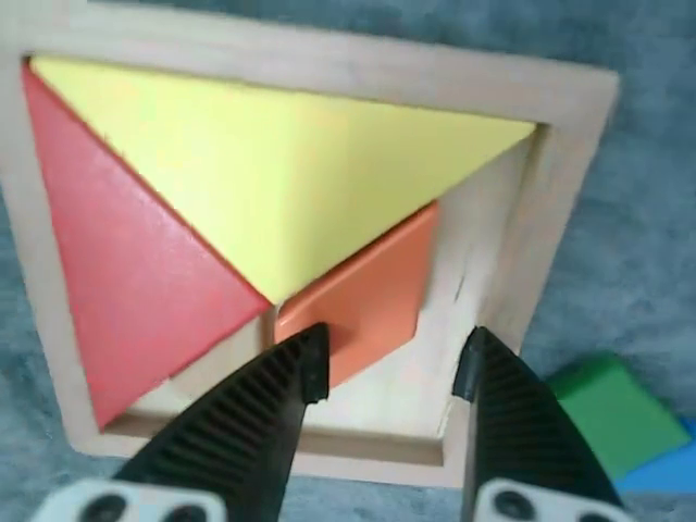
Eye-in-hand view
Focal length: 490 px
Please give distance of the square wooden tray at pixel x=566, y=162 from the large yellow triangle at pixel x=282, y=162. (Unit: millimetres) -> about 62 millimetres
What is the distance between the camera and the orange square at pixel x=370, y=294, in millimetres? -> about 121 millimetres
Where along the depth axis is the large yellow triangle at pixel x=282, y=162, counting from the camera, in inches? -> about 4.2 inches
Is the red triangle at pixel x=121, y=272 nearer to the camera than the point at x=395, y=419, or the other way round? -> the red triangle at pixel x=121, y=272
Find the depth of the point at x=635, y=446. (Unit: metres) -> about 0.144 metres
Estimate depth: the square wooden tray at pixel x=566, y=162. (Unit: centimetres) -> about 10.7 centimetres
